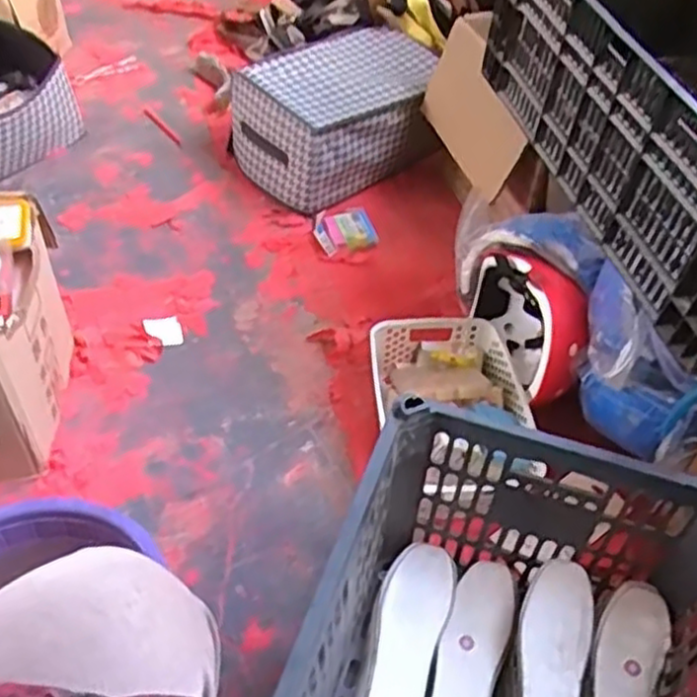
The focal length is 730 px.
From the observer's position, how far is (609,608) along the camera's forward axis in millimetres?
778

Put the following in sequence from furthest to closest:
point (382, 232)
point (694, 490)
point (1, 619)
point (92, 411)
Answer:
point (382, 232) → point (92, 411) → point (694, 490) → point (1, 619)

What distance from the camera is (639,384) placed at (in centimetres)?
90.6

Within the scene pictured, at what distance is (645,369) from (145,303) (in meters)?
0.778

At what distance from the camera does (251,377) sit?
1.114 m

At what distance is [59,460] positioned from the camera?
992mm

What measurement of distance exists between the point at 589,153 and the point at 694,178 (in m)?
0.178

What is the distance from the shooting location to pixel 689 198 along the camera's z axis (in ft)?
2.381

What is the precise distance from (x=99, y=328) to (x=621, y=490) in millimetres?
843

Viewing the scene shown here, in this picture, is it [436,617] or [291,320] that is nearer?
[436,617]

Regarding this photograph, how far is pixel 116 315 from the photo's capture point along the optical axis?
1205 mm

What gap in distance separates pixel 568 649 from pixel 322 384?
51.5cm

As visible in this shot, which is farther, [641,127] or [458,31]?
[458,31]

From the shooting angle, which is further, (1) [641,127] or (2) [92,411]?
(2) [92,411]

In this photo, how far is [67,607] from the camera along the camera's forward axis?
0.362 m

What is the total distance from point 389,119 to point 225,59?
2.350ft

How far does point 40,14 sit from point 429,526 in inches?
56.76

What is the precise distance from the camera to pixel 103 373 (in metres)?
1.107

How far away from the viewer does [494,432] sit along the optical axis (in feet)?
2.385

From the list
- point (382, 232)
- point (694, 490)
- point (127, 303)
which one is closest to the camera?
point (694, 490)

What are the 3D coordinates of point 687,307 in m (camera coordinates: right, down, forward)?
(0.340, -0.041, 0.735)

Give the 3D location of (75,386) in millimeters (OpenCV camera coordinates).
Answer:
(-405, 56, 1091)

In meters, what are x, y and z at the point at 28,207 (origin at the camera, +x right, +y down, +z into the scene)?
(-0.415, -0.182, 0.951)
